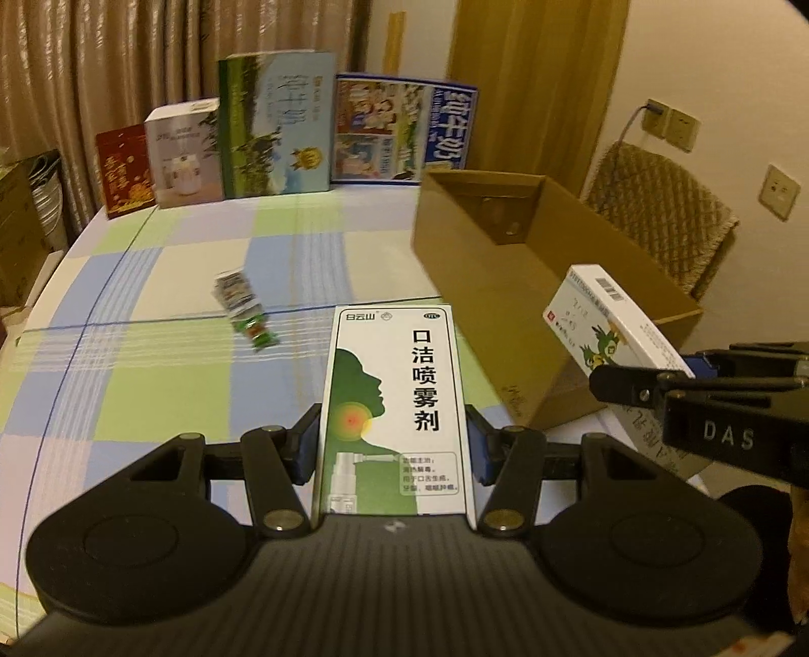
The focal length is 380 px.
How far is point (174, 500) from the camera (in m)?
0.058
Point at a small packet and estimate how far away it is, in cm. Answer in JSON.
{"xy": [234, 293], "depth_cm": 41.6}
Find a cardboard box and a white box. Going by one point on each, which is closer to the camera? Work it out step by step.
Cardboard box: at (509, 268), depth ≈ 31.8 cm
White box: at (394, 443), depth ≈ 12.8 cm
Depths: 12.8 < 31.8
Closer to the camera: white box
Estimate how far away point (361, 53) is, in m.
1.255
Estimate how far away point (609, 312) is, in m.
0.168
